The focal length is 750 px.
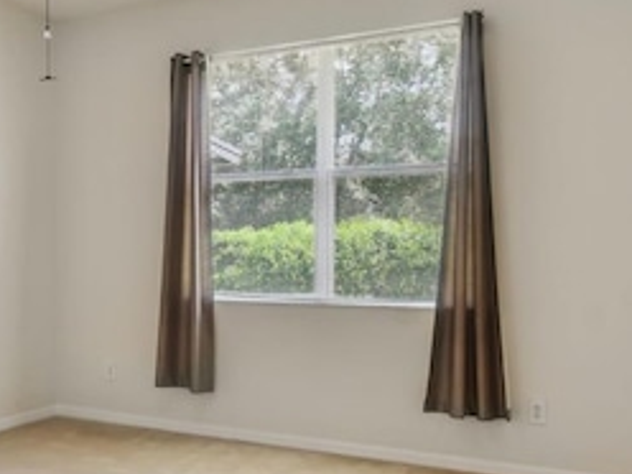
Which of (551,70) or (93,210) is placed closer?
(551,70)

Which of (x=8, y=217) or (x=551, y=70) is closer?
(x=551, y=70)

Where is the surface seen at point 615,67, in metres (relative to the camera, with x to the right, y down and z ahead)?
(1.40, -0.80, 3.83)

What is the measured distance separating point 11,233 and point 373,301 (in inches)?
92.9

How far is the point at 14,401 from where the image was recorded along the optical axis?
466 cm

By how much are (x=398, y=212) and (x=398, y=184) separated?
0.50 ft

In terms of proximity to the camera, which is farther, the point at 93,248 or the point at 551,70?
the point at 93,248

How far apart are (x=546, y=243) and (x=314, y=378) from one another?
1.45 meters

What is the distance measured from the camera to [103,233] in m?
4.91

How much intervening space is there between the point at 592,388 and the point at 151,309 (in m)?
2.57

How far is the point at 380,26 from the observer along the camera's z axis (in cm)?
425

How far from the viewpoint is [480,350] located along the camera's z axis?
384 cm

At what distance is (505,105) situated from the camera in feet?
13.1

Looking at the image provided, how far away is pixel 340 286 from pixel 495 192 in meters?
0.99

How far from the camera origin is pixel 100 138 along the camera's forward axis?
16.1 ft

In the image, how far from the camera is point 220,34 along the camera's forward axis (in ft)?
15.2

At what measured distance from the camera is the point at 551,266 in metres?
3.91

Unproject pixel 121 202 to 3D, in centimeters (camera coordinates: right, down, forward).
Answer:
(-131, -22, 486)

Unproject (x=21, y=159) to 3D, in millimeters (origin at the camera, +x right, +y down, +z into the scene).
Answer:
(-1958, -513, 4775)

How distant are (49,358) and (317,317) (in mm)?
1986

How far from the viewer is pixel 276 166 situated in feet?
14.8
